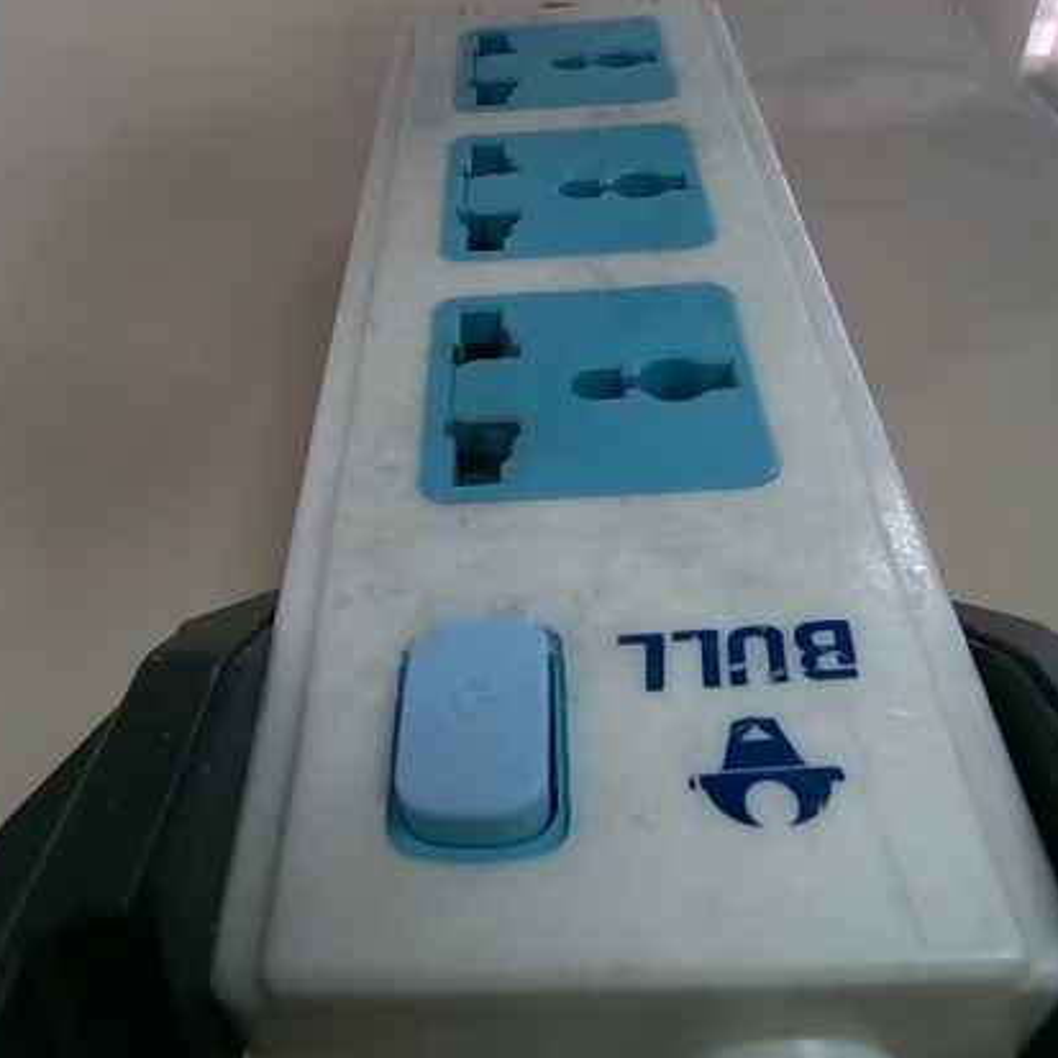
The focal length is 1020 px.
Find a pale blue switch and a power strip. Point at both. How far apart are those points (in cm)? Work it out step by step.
Pale blue switch: pixel (477, 682), depth ≈ 7.1 cm
Power strip: pixel (636, 823), depth ≈ 6.7 cm
Difference across the image ≈ 1.4 cm
Depth difference = 7.1 − 6.7 = 0.4 cm
Distance = √(difference across the image² + depth difference²) = √(1.4² + 0.4²) = 1.5 cm
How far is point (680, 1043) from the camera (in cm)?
6.6
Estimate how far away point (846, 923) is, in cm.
6.2
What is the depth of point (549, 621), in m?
0.078
